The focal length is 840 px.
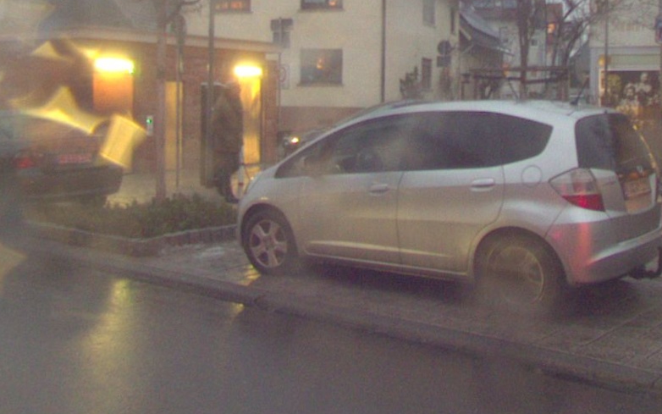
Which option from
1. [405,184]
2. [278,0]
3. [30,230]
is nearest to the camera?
[405,184]

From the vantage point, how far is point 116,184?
11.2 metres

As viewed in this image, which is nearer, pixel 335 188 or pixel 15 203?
pixel 335 188

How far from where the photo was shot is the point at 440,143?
678 centimetres

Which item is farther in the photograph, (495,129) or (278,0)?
(278,0)

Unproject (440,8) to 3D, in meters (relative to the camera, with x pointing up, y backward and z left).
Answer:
(8.78, -37.81, -5.04)

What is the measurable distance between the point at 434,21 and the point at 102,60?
21.6 metres

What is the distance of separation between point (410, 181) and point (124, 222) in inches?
160

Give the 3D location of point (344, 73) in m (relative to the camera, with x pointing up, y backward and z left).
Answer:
(4.71, -30.45, -0.50)

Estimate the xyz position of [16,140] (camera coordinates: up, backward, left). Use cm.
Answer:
(81, -1063, 388)

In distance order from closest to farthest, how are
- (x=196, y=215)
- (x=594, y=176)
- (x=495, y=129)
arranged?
(x=594, y=176), (x=495, y=129), (x=196, y=215)

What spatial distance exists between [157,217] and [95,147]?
2.07 meters

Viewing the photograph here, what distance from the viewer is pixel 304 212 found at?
7.24 meters

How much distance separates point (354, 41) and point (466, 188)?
81.0 feet

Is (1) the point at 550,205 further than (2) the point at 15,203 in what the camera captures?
No

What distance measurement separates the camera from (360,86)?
99.3ft

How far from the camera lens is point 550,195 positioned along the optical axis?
228 inches

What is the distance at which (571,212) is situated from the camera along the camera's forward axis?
18.7ft

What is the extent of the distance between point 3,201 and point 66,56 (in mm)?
7132

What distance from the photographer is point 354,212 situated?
680 centimetres

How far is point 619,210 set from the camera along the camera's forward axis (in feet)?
19.1

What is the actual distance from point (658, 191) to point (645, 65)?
68.1ft

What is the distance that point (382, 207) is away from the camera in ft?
21.9
